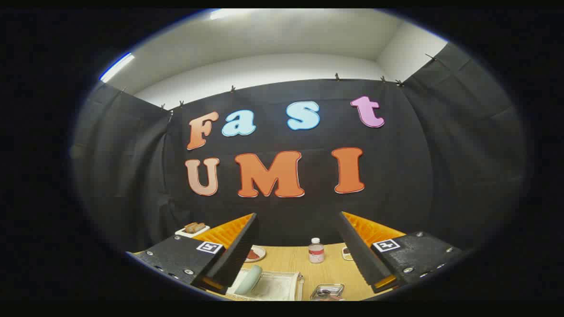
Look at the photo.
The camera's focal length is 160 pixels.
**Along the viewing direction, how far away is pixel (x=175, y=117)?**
102.6 centimeters

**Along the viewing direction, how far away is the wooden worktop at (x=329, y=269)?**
49.0 centimeters

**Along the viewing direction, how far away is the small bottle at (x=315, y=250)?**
52.8 centimeters

